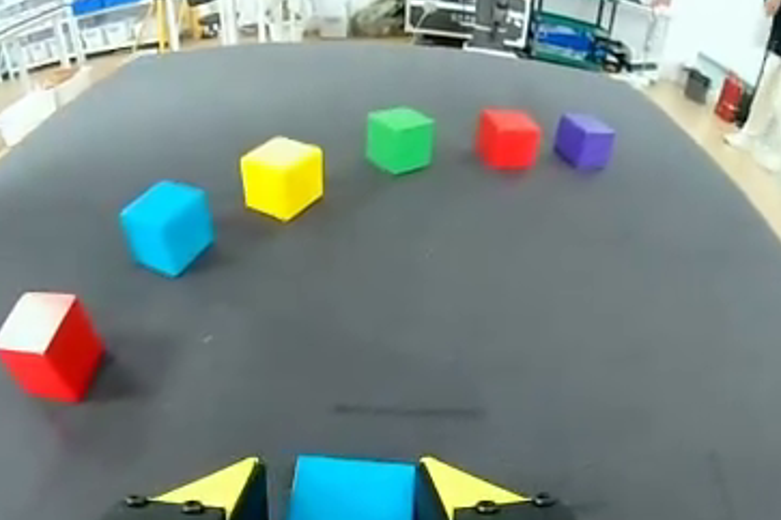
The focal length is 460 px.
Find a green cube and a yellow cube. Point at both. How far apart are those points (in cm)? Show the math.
Green cube: pixel (396, 132), depth ≈ 24.6 cm
Yellow cube: pixel (282, 170), depth ≈ 21.3 cm
Difference across the image ≈ 6.7 cm
Depth difference = 24.6 - 21.3 = 3.3 cm
Distance = √(difference across the image² + depth difference²) = √(6.7² + 3.3²) = 7.5 cm
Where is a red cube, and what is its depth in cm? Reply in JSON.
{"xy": [48, 347], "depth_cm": 13.2}
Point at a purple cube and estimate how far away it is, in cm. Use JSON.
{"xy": [584, 138], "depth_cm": 26.5}
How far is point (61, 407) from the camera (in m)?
0.15
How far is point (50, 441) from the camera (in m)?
0.14
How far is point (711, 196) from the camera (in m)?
0.27
